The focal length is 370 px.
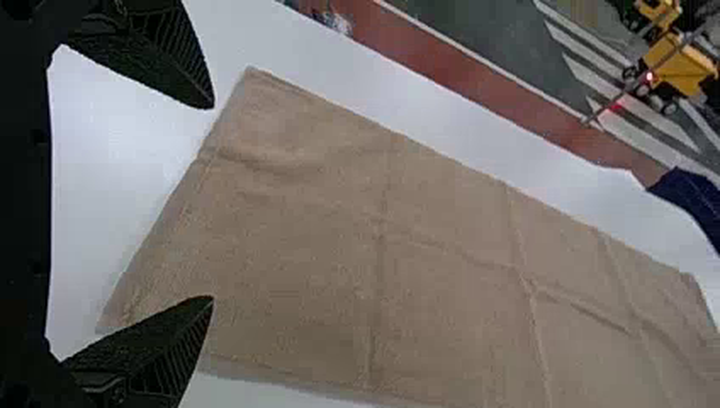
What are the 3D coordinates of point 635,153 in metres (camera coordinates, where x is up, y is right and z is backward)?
(0.471, 2.674, -3.532)

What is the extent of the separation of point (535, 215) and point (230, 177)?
1.416 ft

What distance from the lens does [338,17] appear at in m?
2.074

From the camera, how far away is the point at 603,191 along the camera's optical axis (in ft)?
2.280

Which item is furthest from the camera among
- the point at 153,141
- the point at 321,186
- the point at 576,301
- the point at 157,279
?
the point at 576,301

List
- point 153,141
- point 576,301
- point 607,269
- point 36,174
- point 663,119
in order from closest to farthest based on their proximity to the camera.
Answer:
1. point 36,174
2. point 153,141
3. point 576,301
4. point 607,269
5. point 663,119

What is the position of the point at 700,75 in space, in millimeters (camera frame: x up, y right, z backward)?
(1579, 4238, -4543)

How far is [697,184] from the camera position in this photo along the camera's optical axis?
1.944 m

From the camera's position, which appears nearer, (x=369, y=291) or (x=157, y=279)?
(x=157, y=279)

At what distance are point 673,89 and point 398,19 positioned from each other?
14.340 feet

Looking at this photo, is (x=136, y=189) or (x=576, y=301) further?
(x=576, y=301)

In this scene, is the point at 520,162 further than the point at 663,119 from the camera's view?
No

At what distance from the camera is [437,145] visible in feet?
1.735

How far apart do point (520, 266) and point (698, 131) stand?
7.008m

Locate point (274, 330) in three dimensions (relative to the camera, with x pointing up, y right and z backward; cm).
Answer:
(-9.7, -6.5, -27.7)

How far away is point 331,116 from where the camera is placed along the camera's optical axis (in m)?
0.458

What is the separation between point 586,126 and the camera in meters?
3.325

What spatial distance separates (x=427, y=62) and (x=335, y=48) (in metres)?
2.223

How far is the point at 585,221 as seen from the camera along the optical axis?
594 mm

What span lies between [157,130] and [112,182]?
0.069 metres

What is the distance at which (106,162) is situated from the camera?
11.57 inches

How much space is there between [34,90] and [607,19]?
372.50 inches

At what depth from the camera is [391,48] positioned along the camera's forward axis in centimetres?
247.0
